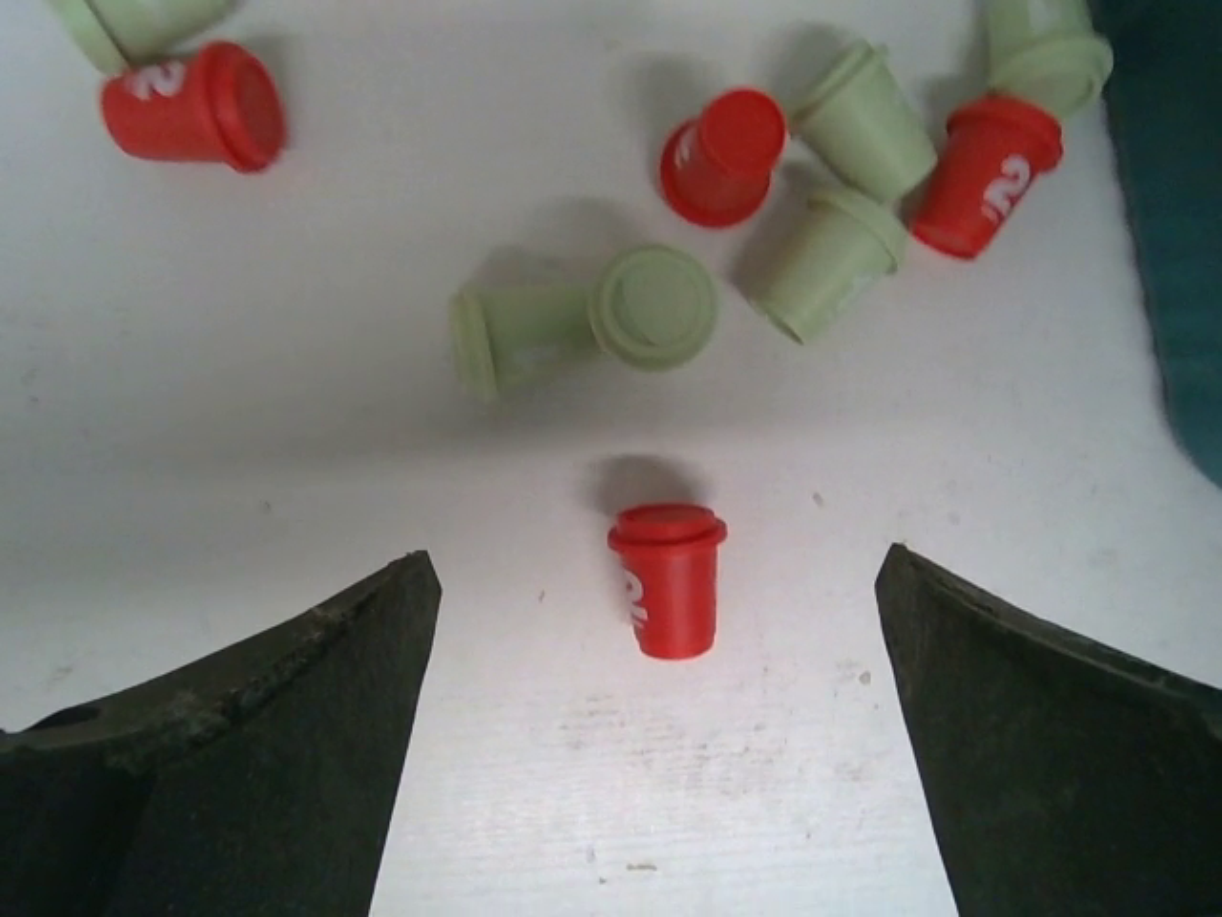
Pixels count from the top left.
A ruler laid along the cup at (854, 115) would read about 44 mm.
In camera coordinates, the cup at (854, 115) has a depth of 223 mm.
